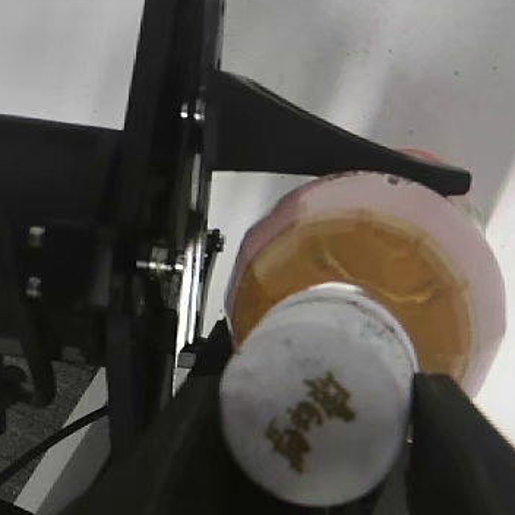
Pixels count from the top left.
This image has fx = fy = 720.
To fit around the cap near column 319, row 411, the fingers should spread 2.8 centimetres.
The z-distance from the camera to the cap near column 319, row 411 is 10.3 centimetres.
